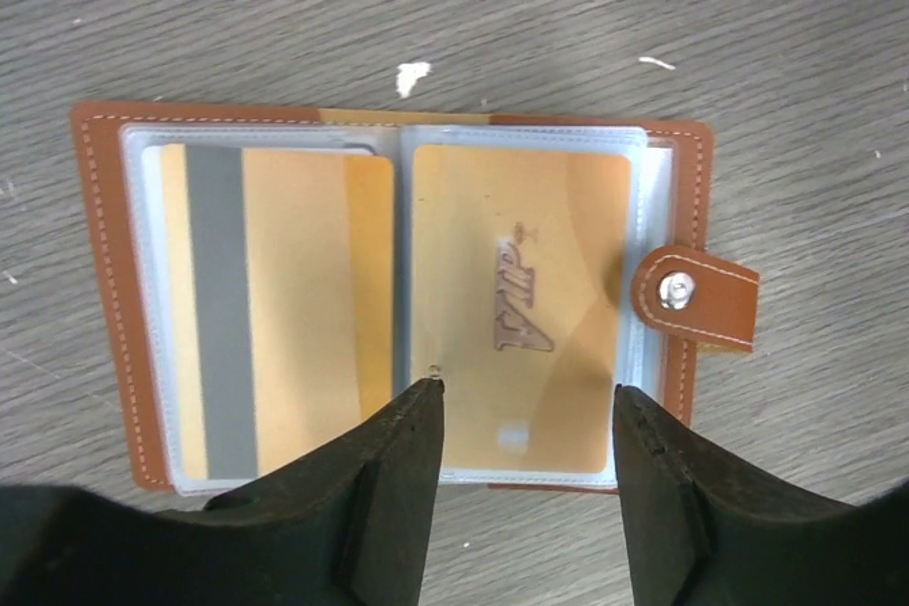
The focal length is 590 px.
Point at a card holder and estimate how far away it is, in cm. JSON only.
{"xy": [333, 331], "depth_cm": 14.9}
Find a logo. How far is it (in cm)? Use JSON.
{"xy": [516, 332], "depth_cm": 15.3}
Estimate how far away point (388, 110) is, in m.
0.150
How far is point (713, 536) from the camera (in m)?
0.066
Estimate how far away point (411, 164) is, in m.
0.144
